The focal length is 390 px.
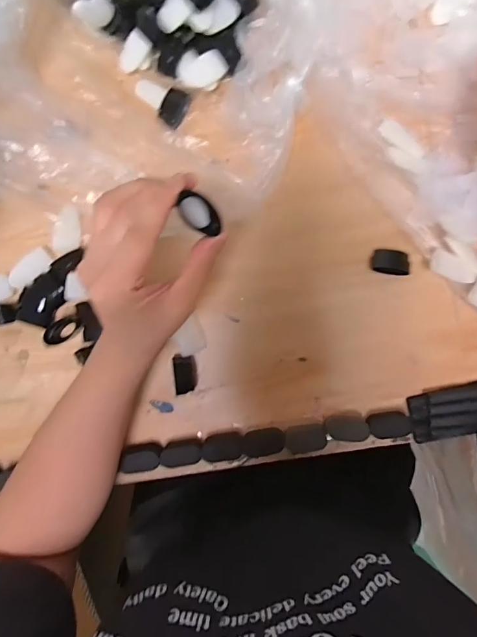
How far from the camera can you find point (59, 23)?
0.343m

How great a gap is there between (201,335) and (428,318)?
0.207 metres

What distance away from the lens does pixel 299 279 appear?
0.356m

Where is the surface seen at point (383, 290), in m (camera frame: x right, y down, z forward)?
(0.132, -0.026, 0.352)

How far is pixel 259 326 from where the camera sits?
0.362 m

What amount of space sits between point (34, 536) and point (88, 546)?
0.774ft

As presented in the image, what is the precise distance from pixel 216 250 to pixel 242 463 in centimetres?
22.2

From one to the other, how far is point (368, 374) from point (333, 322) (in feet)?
0.191

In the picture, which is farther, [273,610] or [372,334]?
[372,334]

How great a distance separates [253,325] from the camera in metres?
0.363

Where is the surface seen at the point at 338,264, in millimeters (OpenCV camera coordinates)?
(92, -50, 353)

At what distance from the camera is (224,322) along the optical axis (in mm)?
362

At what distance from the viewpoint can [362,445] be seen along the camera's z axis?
0.367 meters

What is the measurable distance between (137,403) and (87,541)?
253mm

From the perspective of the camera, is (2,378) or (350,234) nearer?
(350,234)

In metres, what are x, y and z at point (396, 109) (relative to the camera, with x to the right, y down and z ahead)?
(0.142, -0.188, 0.338)

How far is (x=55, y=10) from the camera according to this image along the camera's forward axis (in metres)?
0.334

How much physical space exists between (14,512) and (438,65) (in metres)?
0.505

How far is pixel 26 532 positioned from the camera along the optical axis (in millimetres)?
304

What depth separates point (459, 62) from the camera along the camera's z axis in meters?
0.321

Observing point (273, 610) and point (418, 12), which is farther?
point (418, 12)
